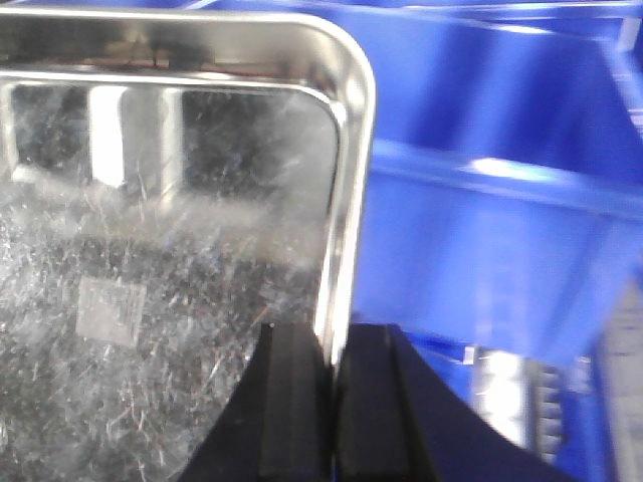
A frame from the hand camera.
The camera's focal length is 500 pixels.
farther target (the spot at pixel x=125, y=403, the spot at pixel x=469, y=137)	The spot at pixel x=469, y=137.
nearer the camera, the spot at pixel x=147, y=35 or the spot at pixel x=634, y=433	The spot at pixel x=147, y=35.
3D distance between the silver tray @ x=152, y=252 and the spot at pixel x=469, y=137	53.7 cm.
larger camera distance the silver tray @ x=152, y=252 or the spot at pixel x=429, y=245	The spot at pixel x=429, y=245.
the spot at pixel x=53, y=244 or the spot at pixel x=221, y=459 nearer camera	The spot at pixel x=221, y=459.
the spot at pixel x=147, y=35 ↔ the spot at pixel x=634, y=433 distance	44.7 cm.
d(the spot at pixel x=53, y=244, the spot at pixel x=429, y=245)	24.8 cm.
